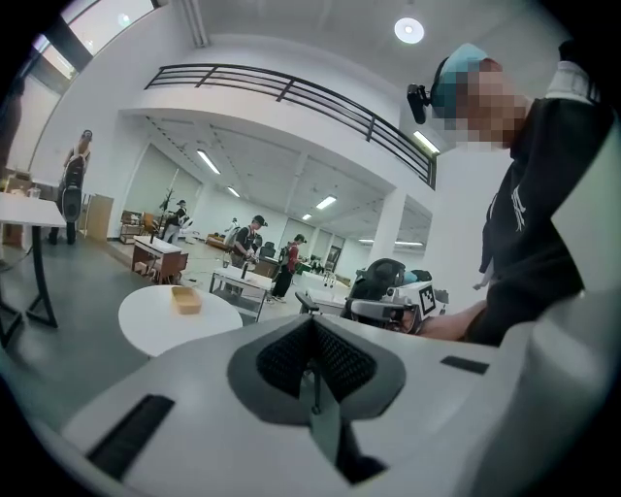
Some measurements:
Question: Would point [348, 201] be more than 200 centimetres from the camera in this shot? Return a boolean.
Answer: true

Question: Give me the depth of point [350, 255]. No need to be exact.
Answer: 536 centimetres

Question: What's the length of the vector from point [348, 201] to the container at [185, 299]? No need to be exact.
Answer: 383 centimetres

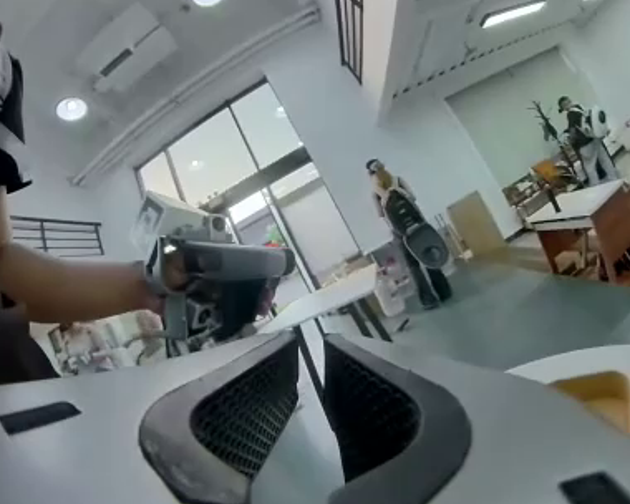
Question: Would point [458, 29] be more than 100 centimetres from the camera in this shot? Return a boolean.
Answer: true

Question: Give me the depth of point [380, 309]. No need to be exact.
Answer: 307 centimetres

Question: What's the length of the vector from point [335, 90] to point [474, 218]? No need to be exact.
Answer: 311 centimetres

